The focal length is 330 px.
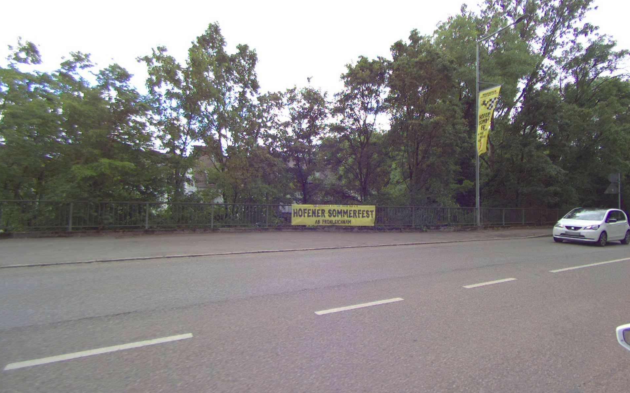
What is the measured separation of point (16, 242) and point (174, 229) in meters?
4.67

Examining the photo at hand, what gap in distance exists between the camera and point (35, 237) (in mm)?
9993

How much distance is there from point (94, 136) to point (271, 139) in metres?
10.6

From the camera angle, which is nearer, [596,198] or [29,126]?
[29,126]

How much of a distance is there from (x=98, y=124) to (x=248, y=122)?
6522mm

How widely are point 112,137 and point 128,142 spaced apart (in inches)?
44.3

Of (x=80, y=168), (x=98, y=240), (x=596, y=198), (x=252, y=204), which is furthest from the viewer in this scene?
(x=596, y=198)

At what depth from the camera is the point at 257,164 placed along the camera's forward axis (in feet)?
50.3

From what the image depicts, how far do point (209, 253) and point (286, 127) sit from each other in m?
12.4

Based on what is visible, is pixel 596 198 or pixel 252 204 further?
pixel 596 198

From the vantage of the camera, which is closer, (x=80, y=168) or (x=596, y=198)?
(x=80, y=168)

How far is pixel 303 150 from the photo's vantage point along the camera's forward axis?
1901 cm

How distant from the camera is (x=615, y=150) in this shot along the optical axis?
26828mm

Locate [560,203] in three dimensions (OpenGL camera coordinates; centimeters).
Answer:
(1825, -51, -2402)

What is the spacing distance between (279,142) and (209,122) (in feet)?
13.2

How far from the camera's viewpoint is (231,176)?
1589 cm

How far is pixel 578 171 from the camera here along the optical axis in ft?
83.8

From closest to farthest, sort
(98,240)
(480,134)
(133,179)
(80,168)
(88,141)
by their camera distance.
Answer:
(98,240) < (80,168) < (88,141) < (133,179) < (480,134)

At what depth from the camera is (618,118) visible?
75.2ft

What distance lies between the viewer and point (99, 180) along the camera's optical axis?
13.3m

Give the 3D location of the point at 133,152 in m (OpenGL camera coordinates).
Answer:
(-7.46, 1.75, -13.46)

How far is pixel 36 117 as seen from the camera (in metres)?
11.0

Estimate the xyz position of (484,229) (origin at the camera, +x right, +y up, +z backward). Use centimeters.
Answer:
(853, -159, -1629)
